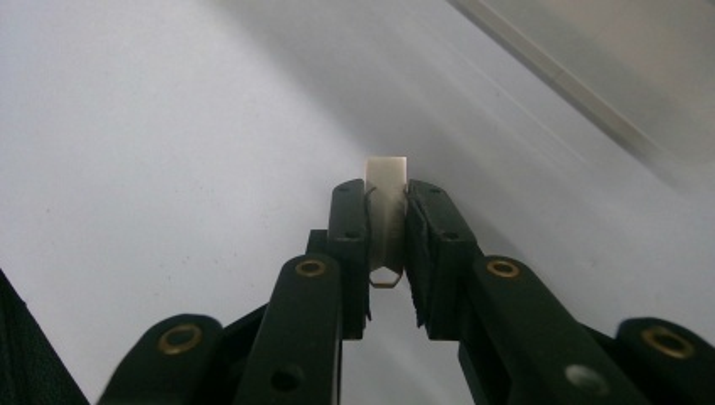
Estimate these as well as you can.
Out of the small flat strip at <387, 188> and pixel <366, 90>, the one further from the camera is pixel <366, 90>.
Out of pixel <385, 358> and pixel <81, 157>, the one further from the camera is pixel <81, 157>.
The distance from the camera to pixel <115, 223> is 0.150 m.
The image puts pixel <100, 86> at a depth of 0.165 m.
A straight line from the small flat strip at <387, 188> to pixel <366, 90> would be 0.066 m long.
